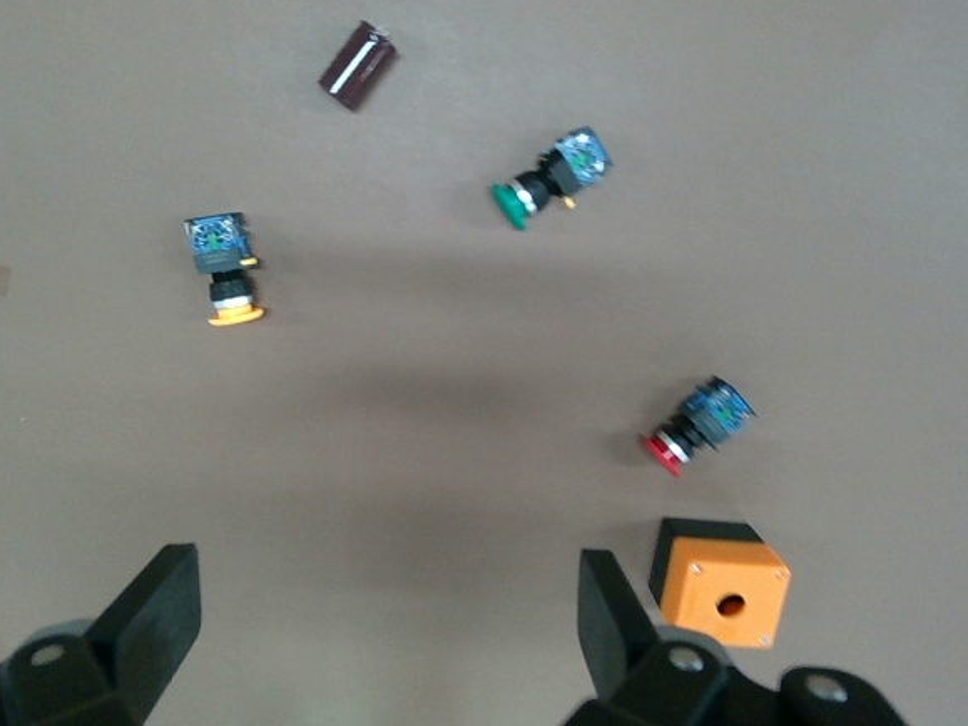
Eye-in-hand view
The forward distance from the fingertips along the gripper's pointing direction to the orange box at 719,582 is 298mm.
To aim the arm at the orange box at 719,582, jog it 225mm right and 168mm down.
